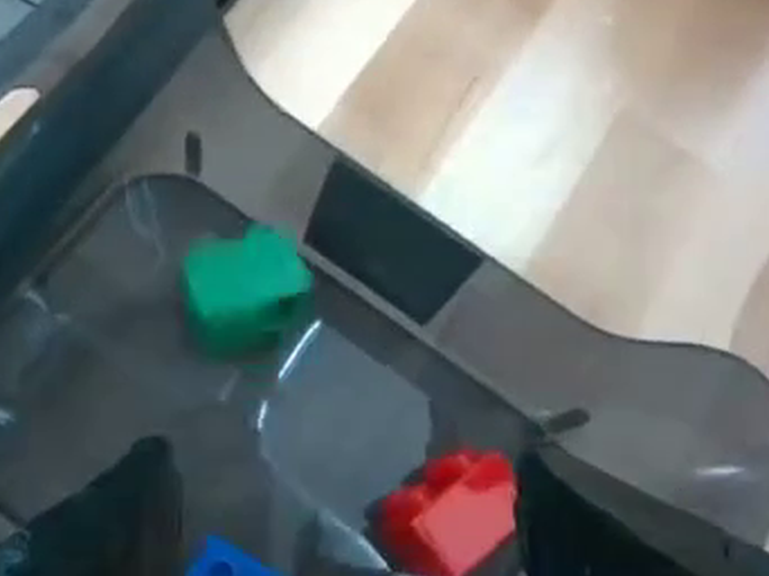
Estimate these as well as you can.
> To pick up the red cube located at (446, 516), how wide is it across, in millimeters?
27 millimeters
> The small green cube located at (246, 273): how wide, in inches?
1.3 inches
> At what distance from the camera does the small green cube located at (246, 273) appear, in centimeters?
19.7 centimeters
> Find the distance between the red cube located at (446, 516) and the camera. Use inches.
7.4 inches
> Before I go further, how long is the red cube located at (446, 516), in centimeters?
4.2 centimeters
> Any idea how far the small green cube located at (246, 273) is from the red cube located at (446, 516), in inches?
3.3 inches
